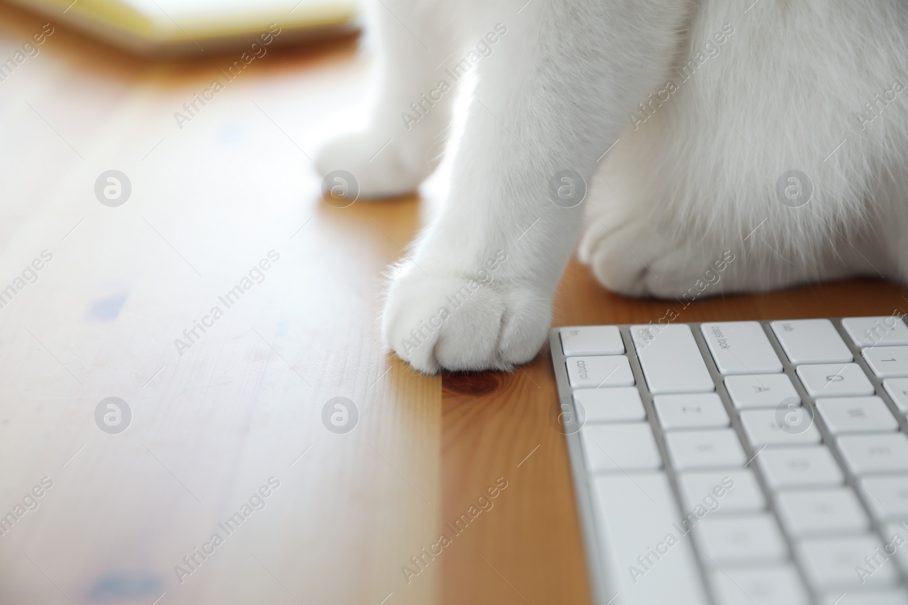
<question>What's nearer the camera in this picture, the keyboard key at [821, 512] or the shift key at [671, 359]? Answer in JSON.</question>
<answer>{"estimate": "keyboard key"}</answer>
<question>What is the length of the keyboard key at [821, 512] at its widest or tallest, whichever is longer? (in meters) Answer in JSON.</question>
<answer>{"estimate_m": 0.017}</answer>
